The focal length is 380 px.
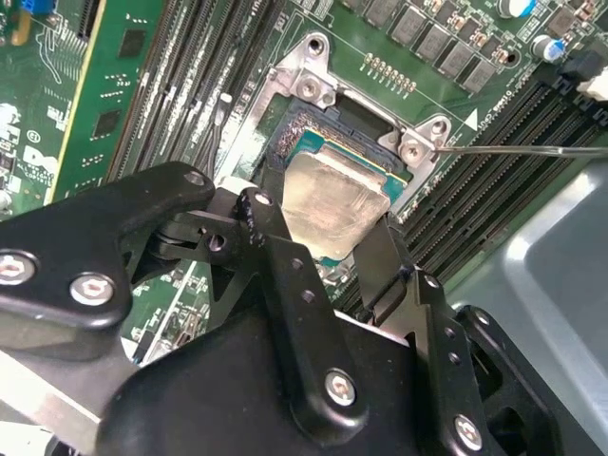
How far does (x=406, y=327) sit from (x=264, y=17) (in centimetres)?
10.9

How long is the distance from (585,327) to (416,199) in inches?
2.98

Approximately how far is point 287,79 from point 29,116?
0.343 feet

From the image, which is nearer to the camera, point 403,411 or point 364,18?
point 403,411

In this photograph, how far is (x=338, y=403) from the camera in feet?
0.19

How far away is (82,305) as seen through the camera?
57 millimetres

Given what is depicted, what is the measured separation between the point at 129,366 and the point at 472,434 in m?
0.06

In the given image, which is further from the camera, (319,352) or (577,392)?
(577,392)

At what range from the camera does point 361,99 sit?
0.14 meters

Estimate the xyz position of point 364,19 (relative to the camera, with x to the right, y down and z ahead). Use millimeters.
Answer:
(21, -70, 126)

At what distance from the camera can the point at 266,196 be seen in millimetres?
115

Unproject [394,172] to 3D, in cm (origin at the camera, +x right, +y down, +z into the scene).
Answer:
(3.7, -2.2, 15.3)

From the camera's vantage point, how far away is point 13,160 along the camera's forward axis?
15.9 centimetres

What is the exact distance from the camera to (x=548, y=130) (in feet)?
0.47

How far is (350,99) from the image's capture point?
0.450 ft

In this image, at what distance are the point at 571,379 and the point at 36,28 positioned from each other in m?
0.22

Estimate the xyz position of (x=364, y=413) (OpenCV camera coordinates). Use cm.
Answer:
(1.0, 3.0, 6.0)

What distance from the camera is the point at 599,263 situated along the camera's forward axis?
13.6 cm

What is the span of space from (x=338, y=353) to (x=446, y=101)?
0.11 m

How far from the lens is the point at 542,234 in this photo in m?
0.16

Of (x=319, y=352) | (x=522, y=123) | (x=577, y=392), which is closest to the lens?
(x=319, y=352)

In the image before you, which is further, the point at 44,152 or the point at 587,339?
the point at 44,152

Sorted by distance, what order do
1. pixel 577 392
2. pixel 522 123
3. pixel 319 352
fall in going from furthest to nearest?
1. pixel 522 123
2. pixel 577 392
3. pixel 319 352
